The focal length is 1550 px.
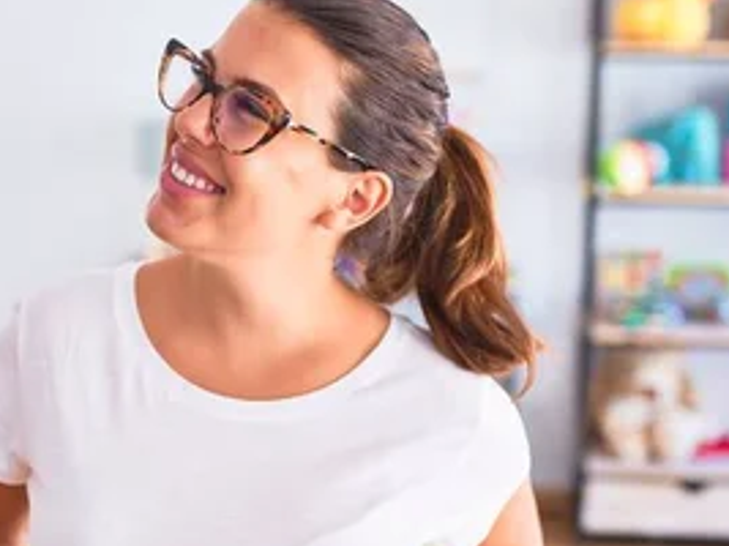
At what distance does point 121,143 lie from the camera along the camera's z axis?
4784 mm

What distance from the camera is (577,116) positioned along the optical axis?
4.71 meters

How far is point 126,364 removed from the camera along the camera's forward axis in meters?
1.10

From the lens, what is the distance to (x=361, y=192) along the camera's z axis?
116 cm

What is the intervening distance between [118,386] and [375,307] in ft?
0.74

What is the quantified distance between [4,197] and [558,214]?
1.74m

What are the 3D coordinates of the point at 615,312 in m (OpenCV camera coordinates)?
(0.75, 0.12, 4.63)

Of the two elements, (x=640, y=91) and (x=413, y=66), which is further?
(x=640, y=91)

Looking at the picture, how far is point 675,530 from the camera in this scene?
4.49m

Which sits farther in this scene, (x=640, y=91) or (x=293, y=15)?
(x=640, y=91)

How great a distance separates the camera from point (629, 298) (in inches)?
185

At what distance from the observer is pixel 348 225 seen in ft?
3.84

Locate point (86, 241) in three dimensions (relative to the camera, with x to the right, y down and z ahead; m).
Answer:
(-0.88, -0.10, 4.86)

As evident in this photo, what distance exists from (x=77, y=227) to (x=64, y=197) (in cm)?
10

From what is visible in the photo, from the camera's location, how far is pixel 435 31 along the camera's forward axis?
15.4ft

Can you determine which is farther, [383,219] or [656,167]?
[656,167]

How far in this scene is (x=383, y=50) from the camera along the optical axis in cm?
112

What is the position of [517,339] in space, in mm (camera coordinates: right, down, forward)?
(115, 51, 1171)

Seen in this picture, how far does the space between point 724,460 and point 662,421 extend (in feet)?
0.73

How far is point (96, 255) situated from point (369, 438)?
12.7 ft

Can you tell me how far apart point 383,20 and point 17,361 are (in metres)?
0.36
